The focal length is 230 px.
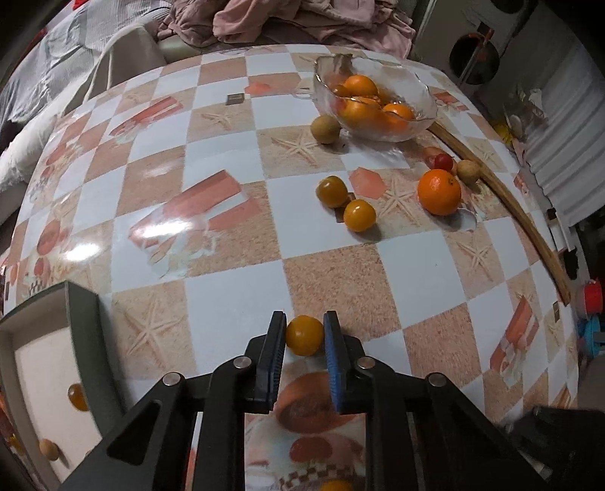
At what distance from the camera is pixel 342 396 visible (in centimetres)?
6.8

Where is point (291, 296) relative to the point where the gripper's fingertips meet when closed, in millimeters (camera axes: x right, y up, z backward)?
(-8, 11, -9)

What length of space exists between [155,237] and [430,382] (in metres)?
0.179

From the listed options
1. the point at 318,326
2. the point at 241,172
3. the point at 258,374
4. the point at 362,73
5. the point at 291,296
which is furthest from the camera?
the point at 362,73

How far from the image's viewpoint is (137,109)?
7.62 inches

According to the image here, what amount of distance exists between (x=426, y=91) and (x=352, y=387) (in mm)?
266

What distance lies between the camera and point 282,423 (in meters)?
0.113

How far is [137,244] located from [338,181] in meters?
0.151

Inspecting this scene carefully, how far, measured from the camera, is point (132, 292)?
5.05 inches

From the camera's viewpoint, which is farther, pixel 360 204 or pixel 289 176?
pixel 289 176

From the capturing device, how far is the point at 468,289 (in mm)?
153

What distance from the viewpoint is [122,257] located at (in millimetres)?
135

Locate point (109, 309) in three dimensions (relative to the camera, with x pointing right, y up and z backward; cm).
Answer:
(-14.1, -3.7, -12.1)

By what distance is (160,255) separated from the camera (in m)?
0.139

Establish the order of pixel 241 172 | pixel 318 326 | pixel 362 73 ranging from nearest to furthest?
pixel 318 326, pixel 241 172, pixel 362 73

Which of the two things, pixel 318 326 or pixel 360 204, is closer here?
pixel 318 326

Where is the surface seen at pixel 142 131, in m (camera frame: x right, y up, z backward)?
(-0.175, 0.137, -0.179)

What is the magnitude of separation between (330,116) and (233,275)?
0.149 m

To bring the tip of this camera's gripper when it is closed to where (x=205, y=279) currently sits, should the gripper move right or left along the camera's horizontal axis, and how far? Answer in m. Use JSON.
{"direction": "left", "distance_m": 0.062}

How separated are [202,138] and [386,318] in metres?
0.211

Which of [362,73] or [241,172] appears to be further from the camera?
[362,73]

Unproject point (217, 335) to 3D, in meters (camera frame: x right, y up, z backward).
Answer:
(-0.052, -0.046, -0.127)

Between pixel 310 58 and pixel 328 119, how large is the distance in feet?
0.627

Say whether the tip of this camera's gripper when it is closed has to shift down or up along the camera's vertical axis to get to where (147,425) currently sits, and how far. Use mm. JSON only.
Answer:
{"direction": "down", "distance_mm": 20}

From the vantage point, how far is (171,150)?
0.560ft

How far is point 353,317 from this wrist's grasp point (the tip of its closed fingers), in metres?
0.032

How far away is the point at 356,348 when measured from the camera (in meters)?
0.092
